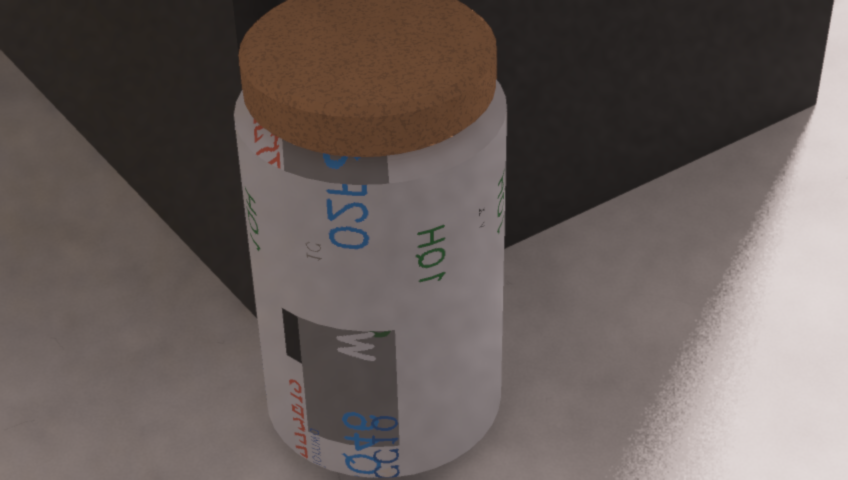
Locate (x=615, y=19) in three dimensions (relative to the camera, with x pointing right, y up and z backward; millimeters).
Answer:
(65, 74, -495)

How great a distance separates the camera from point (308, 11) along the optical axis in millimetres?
393

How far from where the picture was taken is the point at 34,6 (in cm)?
56.8

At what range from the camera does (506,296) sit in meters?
0.501

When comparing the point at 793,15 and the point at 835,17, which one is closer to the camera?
the point at 793,15

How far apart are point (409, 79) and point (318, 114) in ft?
0.083

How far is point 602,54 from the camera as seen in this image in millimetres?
500

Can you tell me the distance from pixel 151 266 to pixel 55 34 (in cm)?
10.6

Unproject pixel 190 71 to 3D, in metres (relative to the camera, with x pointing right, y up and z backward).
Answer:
(-0.073, 0.052, -0.456)

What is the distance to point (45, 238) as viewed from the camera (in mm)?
531

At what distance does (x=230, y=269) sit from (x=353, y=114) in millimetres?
152

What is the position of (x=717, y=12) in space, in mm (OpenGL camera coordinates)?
(105, 81, -526)

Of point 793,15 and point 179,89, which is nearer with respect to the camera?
point 179,89

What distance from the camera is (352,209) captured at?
36.9cm

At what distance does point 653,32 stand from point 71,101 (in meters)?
0.227

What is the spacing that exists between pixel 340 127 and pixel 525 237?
179mm

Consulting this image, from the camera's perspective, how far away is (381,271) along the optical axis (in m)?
0.381

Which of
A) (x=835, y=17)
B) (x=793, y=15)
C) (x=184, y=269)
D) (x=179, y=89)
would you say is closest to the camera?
(x=179, y=89)

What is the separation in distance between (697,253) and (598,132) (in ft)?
0.181

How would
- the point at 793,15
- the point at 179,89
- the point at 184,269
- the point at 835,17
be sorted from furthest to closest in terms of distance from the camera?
the point at 835,17 > the point at 793,15 > the point at 184,269 > the point at 179,89

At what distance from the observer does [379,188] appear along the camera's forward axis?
36.4 cm

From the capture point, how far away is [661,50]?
0.518m

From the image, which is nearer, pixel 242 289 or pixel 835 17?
pixel 242 289
